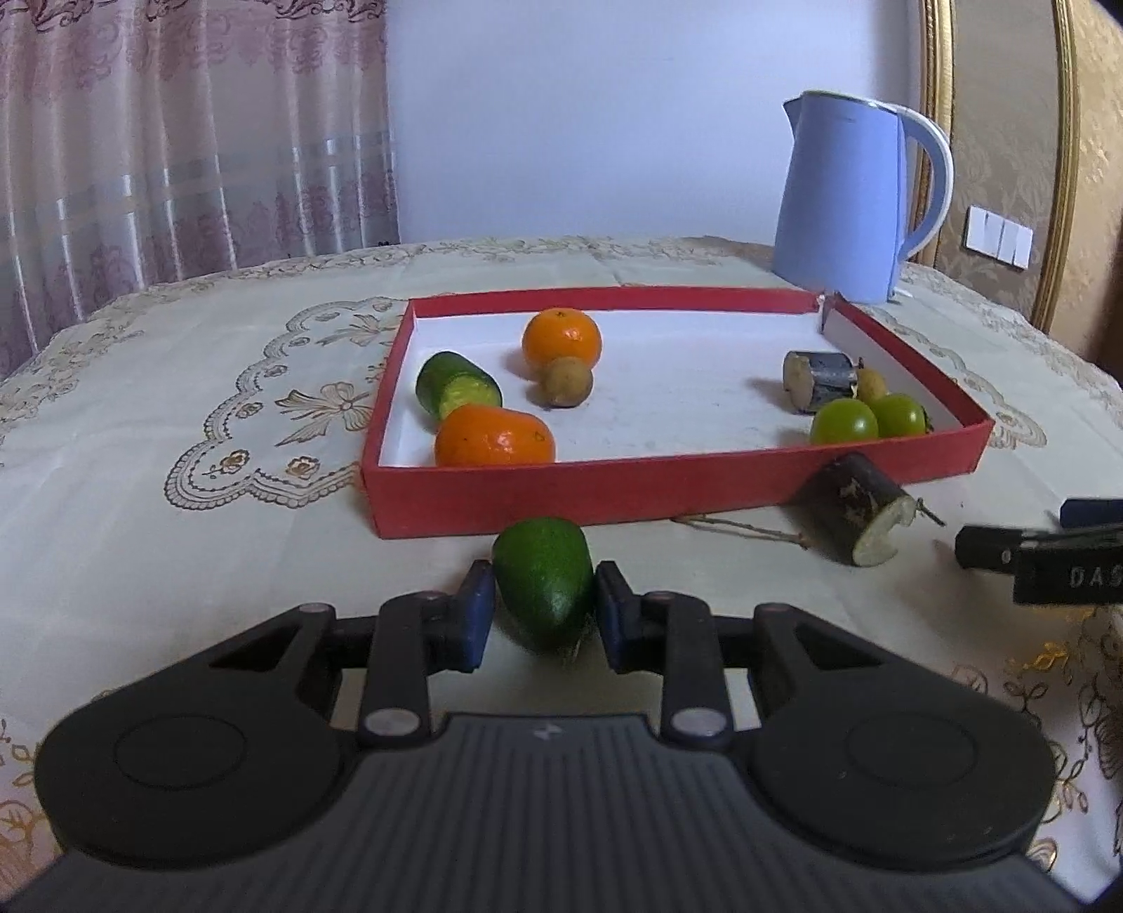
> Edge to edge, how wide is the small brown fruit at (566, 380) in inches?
1.0 inches
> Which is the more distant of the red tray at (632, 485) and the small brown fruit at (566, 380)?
the small brown fruit
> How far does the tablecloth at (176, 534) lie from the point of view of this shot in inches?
7.3 inches
